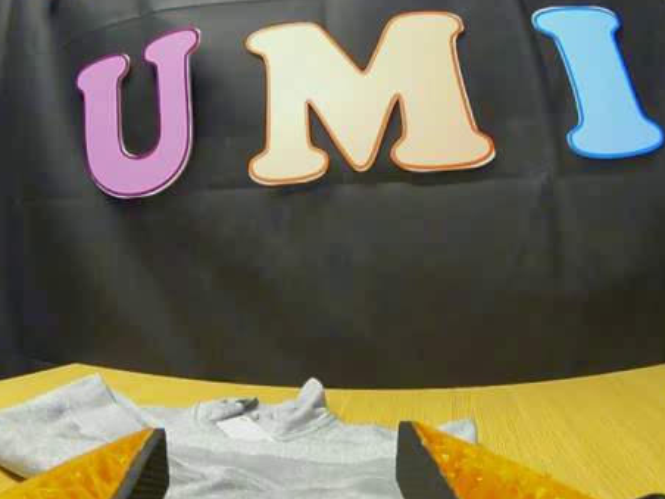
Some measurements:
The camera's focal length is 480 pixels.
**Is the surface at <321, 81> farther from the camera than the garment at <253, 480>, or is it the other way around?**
The surface at <321, 81>

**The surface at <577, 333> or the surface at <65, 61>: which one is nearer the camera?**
The surface at <577, 333>

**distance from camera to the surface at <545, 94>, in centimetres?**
64.0 centimetres

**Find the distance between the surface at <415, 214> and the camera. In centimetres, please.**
66.7 centimetres

